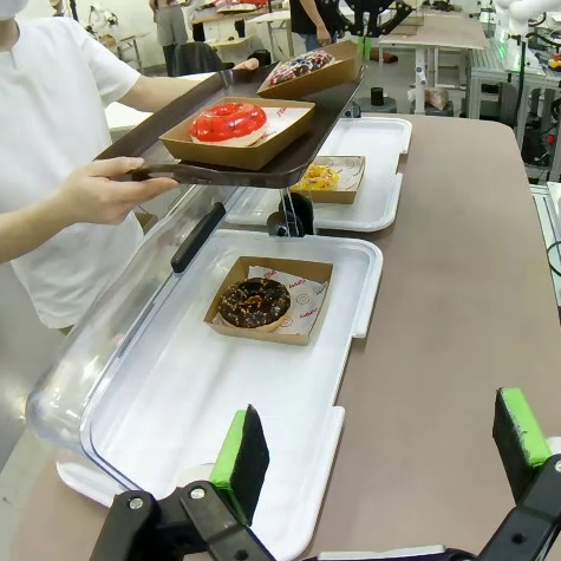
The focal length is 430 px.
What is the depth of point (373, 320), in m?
0.547
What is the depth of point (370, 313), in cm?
52.4
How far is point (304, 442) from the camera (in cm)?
42.1
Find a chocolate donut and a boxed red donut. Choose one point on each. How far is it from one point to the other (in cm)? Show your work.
Chocolate donut: pixel (255, 304), depth ≈ 53.7 cm
Boxed red donut: pixel (242, 136), depth ≈ 43.4 cm
Gap in the image plane ≈ 18.4 cm
Depth gap = 53.7 - 43.4 = 10.3 cm
Total distance = sqrt(gap in the image plane^2 + depth gap^2) = sqrt(18.4^2 + 10.3^2) = 21.1 cm
